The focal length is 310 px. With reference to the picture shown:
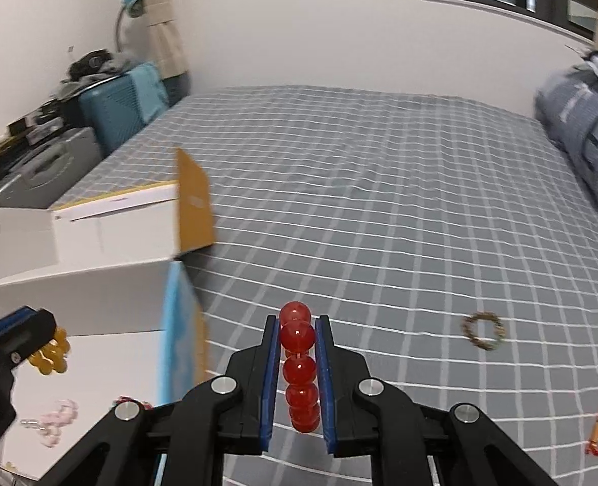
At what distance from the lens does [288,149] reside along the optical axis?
802mm

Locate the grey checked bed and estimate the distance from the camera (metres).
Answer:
[394,223], 0.535 metres

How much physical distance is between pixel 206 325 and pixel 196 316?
5.5 cm

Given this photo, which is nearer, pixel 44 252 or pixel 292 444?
pixel 292 444

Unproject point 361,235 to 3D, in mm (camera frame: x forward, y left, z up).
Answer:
(514, -105, 13)

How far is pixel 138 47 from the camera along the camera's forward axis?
1.06m

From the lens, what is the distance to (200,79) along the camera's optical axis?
1.19 meters

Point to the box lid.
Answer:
(194, 203)

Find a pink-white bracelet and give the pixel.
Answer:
(54, 419)

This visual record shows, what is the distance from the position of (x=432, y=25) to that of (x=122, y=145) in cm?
114.4

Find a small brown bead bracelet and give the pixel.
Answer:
(484, 331)

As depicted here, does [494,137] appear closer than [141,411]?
No

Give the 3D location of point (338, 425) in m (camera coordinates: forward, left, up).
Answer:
(0.067, -0.010, -0.045)

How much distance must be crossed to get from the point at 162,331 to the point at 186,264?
0.430ft

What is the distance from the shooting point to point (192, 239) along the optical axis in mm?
365

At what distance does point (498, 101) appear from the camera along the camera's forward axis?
0.88 metres

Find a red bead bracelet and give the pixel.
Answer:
(299, 371)

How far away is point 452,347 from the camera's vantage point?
1.077 ft

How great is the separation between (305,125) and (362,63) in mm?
365

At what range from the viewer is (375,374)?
31.3 cm

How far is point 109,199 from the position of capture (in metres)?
0.50
